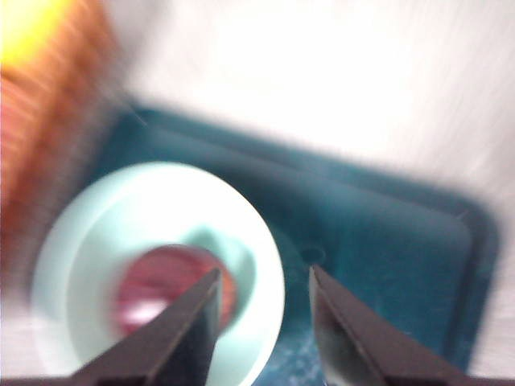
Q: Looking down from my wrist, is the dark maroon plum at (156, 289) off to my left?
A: yep
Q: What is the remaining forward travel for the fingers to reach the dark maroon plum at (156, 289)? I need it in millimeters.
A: The dark maroon plum at (156, 289): 59mm.
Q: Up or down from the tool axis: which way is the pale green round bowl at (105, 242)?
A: In the gripper frame, pointing straight at the pale green round bowl at (105, 242) requires the gripper to move down.
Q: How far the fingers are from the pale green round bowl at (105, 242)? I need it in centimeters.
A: Around 12.5cm to the pale green round bowl at (105, 242).
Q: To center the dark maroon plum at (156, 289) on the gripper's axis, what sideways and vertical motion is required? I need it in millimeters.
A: Aligning the claw with the dark maroon plum at (156, 289) in the gripper's frame takes 58mm to the left and 47mm down.
